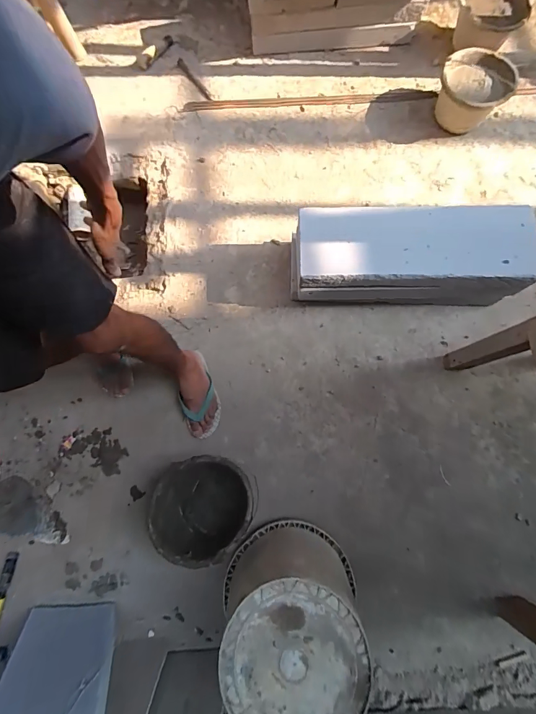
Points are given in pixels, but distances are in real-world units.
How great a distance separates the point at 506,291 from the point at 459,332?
167mm

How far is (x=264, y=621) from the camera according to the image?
0.713m

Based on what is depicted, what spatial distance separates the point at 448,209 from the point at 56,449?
4.153 ft

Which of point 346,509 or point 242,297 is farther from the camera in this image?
point 242,297

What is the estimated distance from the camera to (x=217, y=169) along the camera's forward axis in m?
1.247

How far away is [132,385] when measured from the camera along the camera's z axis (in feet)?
3.646

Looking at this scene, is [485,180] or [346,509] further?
[485,180]

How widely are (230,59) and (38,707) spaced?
191.5 centimetres

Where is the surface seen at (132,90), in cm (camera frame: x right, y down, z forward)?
(-52.6, -104.5, 133.8)

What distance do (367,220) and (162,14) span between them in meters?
1.346

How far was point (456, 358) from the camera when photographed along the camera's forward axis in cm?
102.5

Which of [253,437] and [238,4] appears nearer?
[253,437]

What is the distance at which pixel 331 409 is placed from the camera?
1.093 metres

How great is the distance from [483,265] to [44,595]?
54.45 inches

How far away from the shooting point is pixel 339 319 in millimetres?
1145

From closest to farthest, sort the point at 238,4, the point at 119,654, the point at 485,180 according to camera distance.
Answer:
the point at 119,654 → the point at 485,180 → the point at 238,4

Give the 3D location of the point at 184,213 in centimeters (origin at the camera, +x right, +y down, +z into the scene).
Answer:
(-28.2, -49.9, 122.2)

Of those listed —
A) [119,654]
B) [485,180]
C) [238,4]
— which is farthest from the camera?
[238,4]

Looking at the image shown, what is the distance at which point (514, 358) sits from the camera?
44.29 inches

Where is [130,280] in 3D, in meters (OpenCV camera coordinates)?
(-0.453, -0.262, 1.210)

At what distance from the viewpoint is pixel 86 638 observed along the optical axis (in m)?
0.891

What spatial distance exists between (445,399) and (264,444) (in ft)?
1.775

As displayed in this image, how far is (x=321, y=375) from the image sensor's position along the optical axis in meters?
1.126
